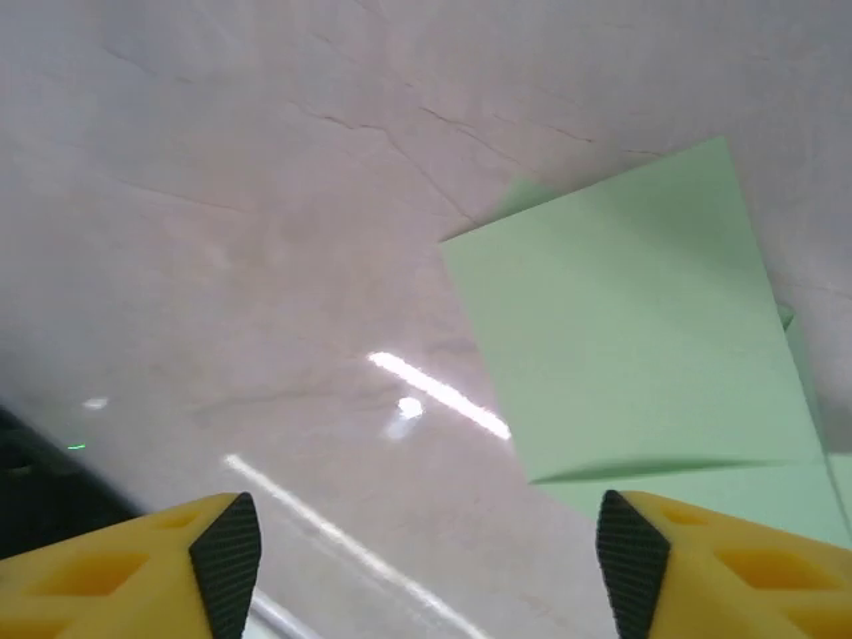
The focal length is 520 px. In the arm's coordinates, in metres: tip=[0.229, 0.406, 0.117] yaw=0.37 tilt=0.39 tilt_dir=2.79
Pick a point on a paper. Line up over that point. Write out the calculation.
Paper: at (626, 334)
Spot straight below the gripper: (514, 356)
Offset right in the image ≈ 0.039 m
Offset up in the image ≈ 0.012 m
Image right, in the arm's axes = (cos(yaw), sin(yaw)) = (cos(0.37), sin(0.37)) = (0.932, 0.362)
Image up, in the arm's axes = (-sin(yaw), cos(yaw)) = (-0.362, 0.932)
Move = offset right * image right + offset up * image up = 0.039 * (0.932, 0.362) + 0.012 * (-0.362, 0.932) = (0.032, 0.025) m
Goal = tip + move = (0.229, 0.406) + (0.032, 0.025) = (0.261, 0.431) m
Distance to move = sqrt(0.032^2 + 0.025^2) = 0.041 m
Lined up already (within 0.02 m)? 0.041 >= 0.02, so no
